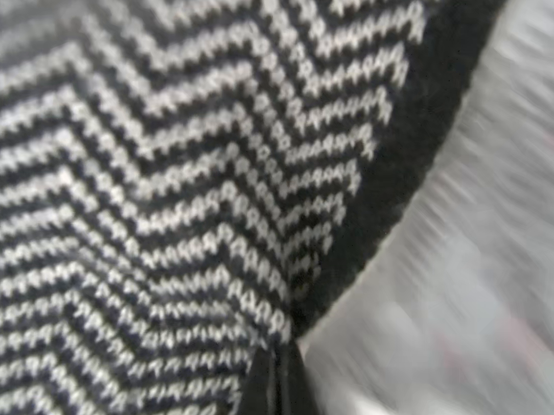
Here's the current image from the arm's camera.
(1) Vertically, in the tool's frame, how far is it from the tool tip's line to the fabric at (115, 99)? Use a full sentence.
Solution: Measured in the wrist cam image, the fabric at (115, 99)'s vertical distance from the end effector's aim line is 6.7cm up.
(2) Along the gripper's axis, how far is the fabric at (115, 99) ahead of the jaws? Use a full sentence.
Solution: The approach-axis offset between the TCP and the fabric at (115, 99) is 0.9cm.
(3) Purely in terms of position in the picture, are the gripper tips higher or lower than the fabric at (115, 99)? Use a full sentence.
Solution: The gripper tips are lower in the picture.
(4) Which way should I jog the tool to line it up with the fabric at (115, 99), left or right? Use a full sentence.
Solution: To reach the fabric at (115, 99), the hand has to go left.
